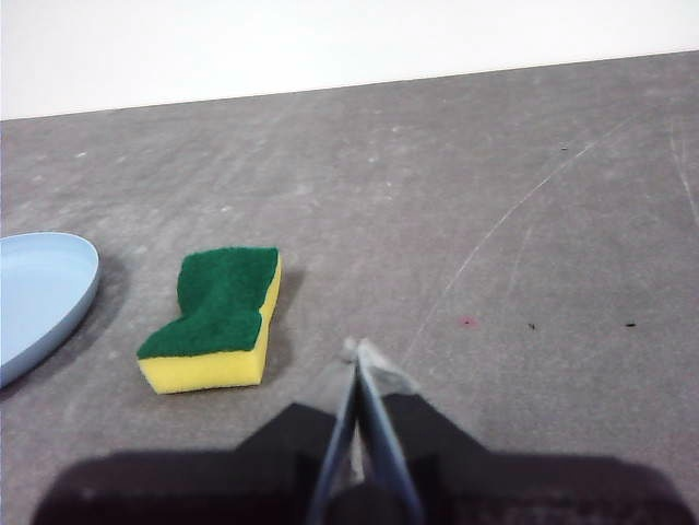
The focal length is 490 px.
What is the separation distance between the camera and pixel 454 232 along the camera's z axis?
0.388 meters

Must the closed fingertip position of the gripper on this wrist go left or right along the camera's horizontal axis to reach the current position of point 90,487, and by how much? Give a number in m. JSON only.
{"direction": "left", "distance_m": 0.028}

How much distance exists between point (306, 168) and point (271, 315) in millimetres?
245

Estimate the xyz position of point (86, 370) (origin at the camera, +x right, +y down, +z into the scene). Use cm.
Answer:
(-17.3, 7.0, 31.6)

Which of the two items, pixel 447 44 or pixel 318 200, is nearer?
pixel 318 200

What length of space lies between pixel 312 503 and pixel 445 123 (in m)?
0.561

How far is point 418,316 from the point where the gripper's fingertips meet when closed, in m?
0.185

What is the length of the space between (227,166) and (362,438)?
0.493 meters

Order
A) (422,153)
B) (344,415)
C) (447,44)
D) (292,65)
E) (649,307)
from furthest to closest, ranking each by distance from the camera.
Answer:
1. (292,65)
2. (447,44)
3. (422,153)
4. (649,307)
5. (344,415)

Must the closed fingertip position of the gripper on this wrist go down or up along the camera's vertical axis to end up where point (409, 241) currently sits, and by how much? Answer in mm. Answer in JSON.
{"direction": "up", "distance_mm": 42}

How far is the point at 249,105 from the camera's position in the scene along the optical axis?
75.8cm

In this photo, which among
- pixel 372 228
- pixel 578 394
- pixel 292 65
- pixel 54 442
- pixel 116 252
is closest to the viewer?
pixel 578 394

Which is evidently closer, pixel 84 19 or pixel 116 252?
pixel 116 252

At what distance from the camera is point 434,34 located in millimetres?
710

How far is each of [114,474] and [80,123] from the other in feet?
2.949

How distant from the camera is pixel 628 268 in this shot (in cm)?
32.4

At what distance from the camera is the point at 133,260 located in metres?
0.422

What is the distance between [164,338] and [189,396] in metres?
0.037

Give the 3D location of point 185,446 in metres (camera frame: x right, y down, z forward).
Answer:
(-0.090, 0.096, 0.256)

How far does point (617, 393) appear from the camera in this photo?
0.813ft

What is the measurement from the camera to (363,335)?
0.307 metres

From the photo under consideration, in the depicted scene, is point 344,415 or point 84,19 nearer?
point 344,415

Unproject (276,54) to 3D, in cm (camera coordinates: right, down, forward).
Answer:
(-12.4, -31.6, 75.6)

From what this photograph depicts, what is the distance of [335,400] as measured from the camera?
0.096 m

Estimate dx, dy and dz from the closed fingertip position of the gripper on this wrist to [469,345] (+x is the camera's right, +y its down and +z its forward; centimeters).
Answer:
(6.5, 2.3, 15.5)

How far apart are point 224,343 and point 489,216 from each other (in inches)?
9.36

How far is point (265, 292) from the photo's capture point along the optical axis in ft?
1.051
